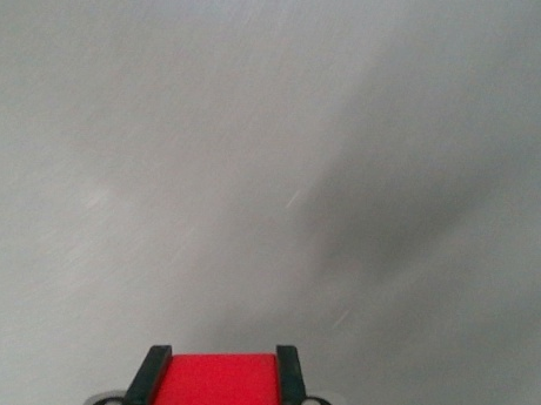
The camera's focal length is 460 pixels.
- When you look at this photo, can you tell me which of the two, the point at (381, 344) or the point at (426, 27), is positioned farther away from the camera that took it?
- the point at (381, 344)
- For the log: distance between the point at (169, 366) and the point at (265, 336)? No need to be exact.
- 102 mm
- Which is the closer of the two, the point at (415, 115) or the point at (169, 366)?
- the point at (169, 366)
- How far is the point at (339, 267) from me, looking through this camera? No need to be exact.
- 226 mm
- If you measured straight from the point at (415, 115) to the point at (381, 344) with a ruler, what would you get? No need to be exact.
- 116 mm
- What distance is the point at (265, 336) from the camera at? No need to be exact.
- 239 mm
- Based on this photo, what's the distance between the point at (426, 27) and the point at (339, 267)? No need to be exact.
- 113 mm
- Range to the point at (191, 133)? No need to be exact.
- 214 mm
